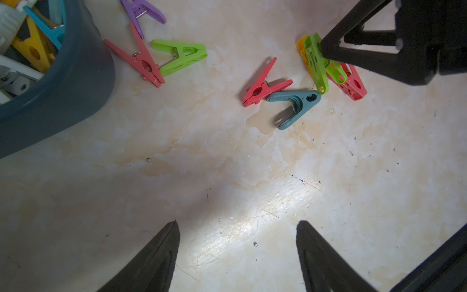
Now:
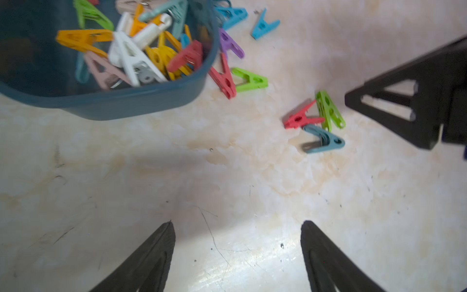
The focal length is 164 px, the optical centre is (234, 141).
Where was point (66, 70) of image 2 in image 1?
out of view
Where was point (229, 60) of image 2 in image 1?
[148, 31]
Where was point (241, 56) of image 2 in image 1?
[162, 20]
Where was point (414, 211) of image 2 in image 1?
[405, 164]
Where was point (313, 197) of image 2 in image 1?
[286, 181]
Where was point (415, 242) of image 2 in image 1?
[407, 197]
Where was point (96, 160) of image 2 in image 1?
out of view
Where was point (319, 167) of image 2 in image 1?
[289, 144]
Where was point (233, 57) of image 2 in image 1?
[153, 24]
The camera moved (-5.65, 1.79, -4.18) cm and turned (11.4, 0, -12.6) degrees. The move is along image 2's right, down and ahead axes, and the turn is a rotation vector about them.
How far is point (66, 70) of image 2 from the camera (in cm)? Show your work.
Match in image 1: out of view, so can't triangulate
Depth: about 16.2 cm
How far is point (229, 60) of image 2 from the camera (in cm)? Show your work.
Match in image 1: (148, 31)
Lens distortion: small, but non-square pixels can throw off triangulation
Depth: about 21.6 cm
